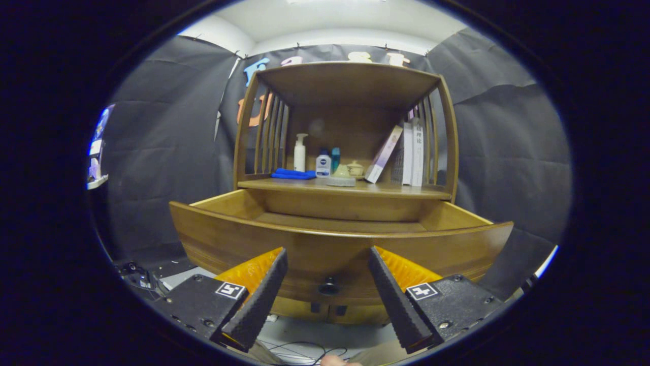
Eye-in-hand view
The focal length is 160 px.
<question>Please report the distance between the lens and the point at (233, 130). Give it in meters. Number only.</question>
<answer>1.023</answer>
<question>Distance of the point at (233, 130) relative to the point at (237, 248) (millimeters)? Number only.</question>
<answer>1207</answer>
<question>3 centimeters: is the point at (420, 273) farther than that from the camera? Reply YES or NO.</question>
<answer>YES.</answer>
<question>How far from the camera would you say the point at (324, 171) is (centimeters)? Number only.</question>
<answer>66.0</answer>
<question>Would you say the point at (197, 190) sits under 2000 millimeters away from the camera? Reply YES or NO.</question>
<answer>YES.</answer>
